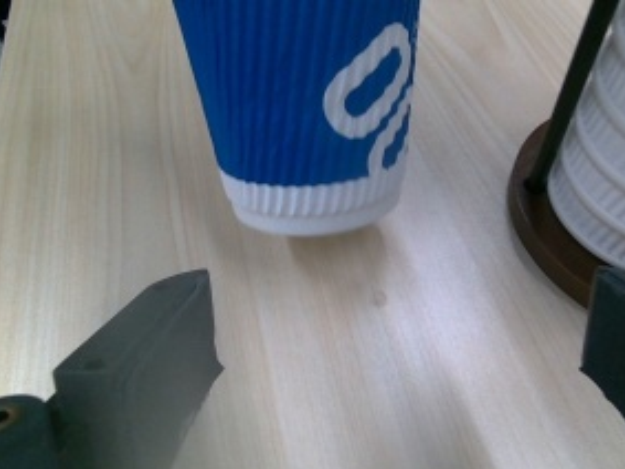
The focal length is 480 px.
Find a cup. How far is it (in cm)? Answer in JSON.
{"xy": [303, 63], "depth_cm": 10.9}
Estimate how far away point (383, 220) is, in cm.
18.7
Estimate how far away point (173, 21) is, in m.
0.268
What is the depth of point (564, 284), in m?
0.163
